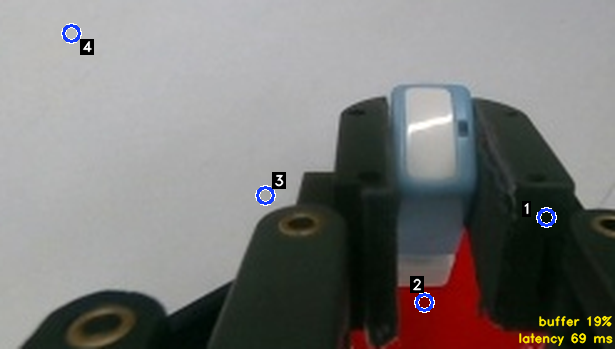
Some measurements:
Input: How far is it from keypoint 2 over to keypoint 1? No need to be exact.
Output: Roughly 0.08 metres.
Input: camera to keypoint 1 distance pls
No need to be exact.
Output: That's 0.08 metres.
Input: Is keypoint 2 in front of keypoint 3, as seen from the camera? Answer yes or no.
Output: yes
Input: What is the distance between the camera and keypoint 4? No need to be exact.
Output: The depth is 0.25 metres.
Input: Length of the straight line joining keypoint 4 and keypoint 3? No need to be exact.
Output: ~0.12 metres
